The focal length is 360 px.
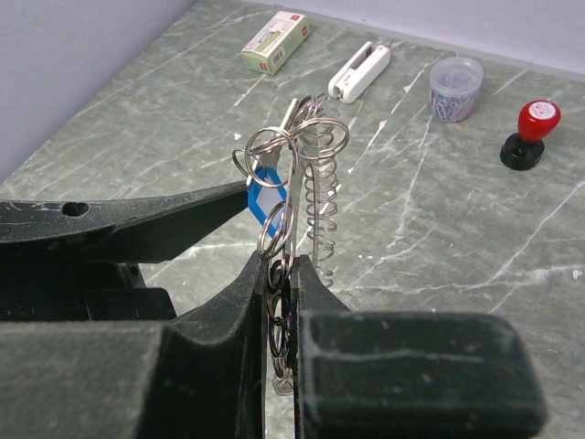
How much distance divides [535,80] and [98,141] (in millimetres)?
656

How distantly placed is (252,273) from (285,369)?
0.137 feet

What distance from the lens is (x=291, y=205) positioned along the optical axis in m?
0.14

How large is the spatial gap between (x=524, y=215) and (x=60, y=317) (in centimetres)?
41.7

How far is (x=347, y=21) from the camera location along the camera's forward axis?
24.02 inches

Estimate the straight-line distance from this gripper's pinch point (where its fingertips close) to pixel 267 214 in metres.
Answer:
0.02

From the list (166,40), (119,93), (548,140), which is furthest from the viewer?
(166,40)

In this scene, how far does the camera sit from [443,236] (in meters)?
0.39

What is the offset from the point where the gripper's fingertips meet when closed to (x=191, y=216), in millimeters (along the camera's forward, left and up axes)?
(15, 46, 17)

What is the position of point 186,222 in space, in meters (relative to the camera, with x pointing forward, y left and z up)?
(0.166, 0.053, -0.003)

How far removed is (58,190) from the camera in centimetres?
55.5

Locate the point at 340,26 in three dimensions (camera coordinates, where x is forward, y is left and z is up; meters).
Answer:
(0.600, -0.069, 0.319)

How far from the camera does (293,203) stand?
14.7cm

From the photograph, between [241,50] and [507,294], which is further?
[241,50]

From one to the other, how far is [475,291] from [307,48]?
453 mm

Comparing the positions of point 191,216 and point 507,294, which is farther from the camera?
point 507,294

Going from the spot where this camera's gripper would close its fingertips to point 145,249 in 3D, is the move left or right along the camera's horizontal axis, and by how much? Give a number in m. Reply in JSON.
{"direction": "left", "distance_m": 0.068}

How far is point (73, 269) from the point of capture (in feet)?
0.51

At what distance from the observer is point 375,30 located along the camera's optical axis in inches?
22.96

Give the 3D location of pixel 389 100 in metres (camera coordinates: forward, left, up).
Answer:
(0.501, -0.126, 0.163)

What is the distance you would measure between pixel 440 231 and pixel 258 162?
0.30m

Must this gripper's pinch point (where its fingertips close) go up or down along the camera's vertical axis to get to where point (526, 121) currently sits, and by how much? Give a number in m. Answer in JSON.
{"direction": "up", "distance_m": 0.114}

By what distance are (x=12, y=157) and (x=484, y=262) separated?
2.416 ft

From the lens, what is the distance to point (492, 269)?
36.4cm

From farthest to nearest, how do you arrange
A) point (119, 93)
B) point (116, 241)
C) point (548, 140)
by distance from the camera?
1. point (119, 93)
2. point (548, 140)
3. point (116, 241)

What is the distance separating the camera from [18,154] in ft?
2.01

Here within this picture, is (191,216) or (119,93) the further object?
(119,93)
